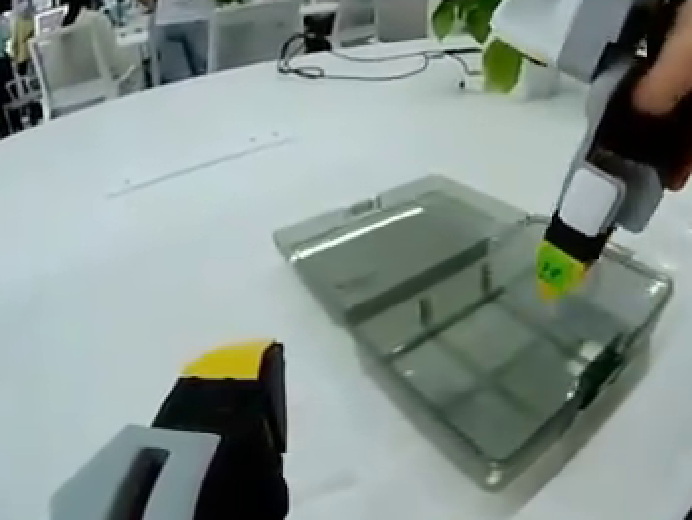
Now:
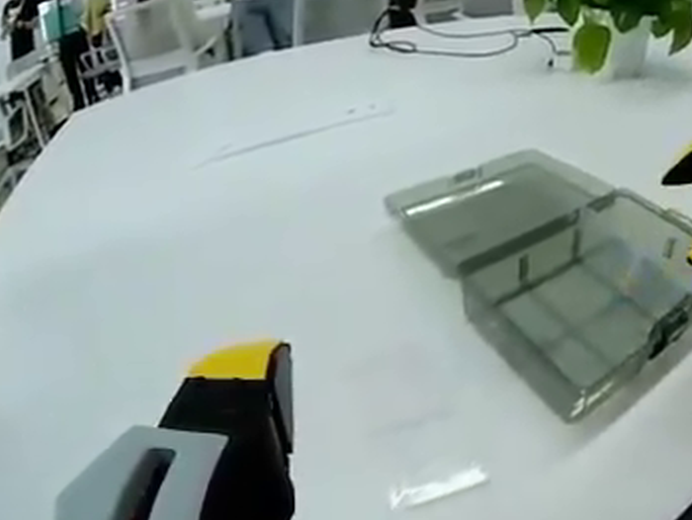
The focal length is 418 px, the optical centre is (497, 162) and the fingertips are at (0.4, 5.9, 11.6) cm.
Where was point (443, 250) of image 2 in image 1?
[334, 293]
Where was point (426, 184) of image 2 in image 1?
[319, 218]
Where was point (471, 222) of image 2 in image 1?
[367, 259]
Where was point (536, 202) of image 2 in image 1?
[440, 233]
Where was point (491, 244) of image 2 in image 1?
[388, 284]
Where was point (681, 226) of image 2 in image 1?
[606, 253]
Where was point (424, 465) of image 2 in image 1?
out of view
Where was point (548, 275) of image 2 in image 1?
[457, 317]
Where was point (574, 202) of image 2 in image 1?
[482, 232]
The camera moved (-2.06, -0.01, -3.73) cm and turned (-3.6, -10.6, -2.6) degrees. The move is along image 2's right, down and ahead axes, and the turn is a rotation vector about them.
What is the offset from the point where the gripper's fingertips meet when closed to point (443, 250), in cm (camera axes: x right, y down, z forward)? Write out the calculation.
Match in image 1: (334, 293)
Lens distortion: too large to triangulate
Estimated depth ≈ 29.2 cm
Right of the camera ≈ -3.9 cm
Down from the camera ≈ 6.3 cm
From the fingertips = (right, down, depth) - fingertips = (-3.9, 6.3, 29.2) - (0.4, 5.9, 11.6) = (-4.3, 0.4, 17.6) cm
Would closing now pinch that exact spot? no
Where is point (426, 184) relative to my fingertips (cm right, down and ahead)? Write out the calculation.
Match in image 1: (319, 218)
Lens distortion: too large to triangulate
Estimated depth ≈ 36.5 cm
Right of the camera = (x - centre x) · depth / focal length = (426 - 497) · 36.5 / 418 = -6.2 cm
Down from the camera = (y - centre y) · depth / focal length = (184 - 162) · 36.5 / 418 = 1.9 cm
From the fingertips = (right, down, depth) - fingertips = (-6.2, 1.9, 36.5) - (0.4, 5.9, 11.6) = (-6.6, -4.0, 24.9) cm
Would closing now pinch that exact spot? no
